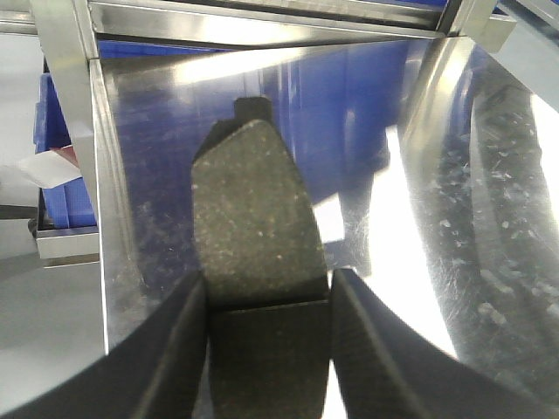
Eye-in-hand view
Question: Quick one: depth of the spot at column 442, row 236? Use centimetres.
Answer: It's about 42.8 centimetres away.

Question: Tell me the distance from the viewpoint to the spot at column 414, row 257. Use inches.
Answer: It's roughly 16.0 inches from the lens.

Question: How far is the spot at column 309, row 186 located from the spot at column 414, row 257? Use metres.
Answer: roughly 0.126 metres

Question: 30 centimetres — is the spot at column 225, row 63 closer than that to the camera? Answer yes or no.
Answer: No

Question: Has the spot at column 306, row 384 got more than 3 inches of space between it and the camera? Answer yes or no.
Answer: Yes

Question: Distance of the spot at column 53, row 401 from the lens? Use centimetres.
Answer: Depth: 6.8 centimetres.

